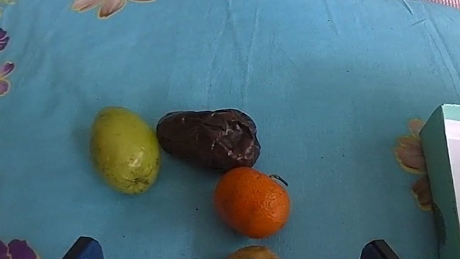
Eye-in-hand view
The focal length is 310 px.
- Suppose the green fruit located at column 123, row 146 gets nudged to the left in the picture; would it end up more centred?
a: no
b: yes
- a
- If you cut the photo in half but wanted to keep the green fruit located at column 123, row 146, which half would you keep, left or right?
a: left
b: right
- a
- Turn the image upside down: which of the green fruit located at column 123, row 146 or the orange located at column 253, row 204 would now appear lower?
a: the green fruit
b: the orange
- a
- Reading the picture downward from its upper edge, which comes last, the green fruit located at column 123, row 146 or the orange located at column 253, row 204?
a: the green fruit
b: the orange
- b
